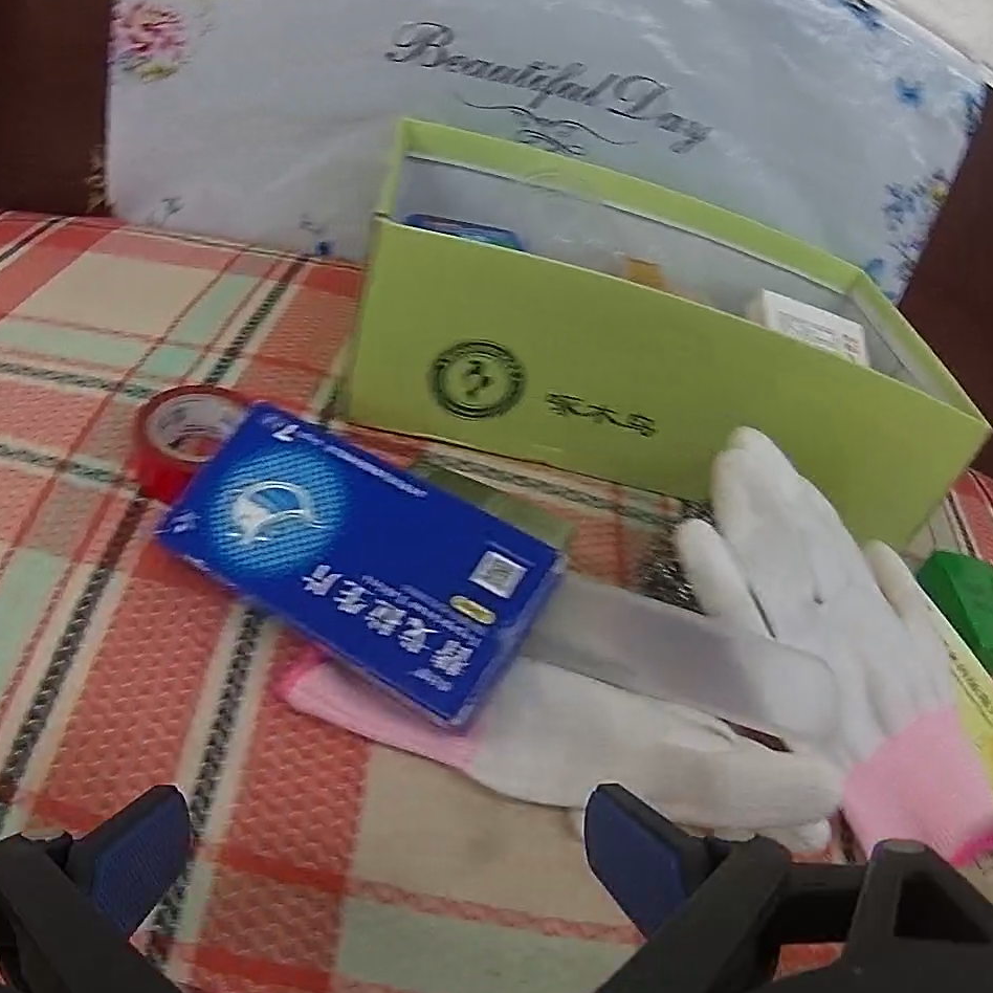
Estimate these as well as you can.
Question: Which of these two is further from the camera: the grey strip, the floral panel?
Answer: the floral panel

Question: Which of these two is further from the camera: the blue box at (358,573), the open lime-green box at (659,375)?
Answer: the open lime-green box

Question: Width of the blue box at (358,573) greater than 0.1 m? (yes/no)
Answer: no

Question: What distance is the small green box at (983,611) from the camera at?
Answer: ~0.292 m

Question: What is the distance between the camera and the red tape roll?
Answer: ~0.257 m

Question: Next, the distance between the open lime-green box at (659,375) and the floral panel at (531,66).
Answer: ~0.202 m

